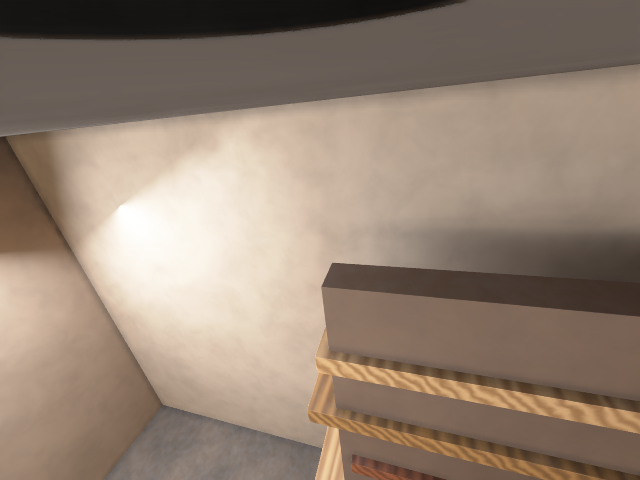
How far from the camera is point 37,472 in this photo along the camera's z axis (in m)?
1.597

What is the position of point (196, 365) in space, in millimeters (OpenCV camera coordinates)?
(-890, 904, 1955)

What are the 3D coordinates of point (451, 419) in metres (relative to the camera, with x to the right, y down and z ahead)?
(0.389, 0.530, 0.802)

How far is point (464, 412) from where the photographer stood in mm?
773

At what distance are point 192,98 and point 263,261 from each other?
4.209ft

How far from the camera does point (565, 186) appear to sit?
0.836 metres

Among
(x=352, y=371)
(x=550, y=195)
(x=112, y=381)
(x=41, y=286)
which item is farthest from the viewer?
(x=112, y=381)

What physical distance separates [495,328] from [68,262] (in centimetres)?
225.7

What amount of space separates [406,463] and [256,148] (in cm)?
129.1

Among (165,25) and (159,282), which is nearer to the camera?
(165,25)

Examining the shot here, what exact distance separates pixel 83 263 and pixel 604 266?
2620 mm

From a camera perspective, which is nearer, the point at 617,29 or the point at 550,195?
the point at 617,29

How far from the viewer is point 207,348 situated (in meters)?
1.812

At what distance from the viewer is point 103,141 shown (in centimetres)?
124.9

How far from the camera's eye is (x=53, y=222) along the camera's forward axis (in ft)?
5.322

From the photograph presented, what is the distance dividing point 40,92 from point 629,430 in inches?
40.59

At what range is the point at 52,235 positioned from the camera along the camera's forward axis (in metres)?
1.620

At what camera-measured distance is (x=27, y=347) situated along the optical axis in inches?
60.28

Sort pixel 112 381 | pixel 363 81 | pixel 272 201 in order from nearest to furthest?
pixel 363 81
pixel 272 201
pixel 112 381

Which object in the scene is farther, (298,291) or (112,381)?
(112,381)

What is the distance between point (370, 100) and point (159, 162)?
0.952 m

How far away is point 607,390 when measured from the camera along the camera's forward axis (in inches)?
24.14

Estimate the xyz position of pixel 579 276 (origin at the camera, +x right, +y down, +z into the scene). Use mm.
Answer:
(905, 127, 947)
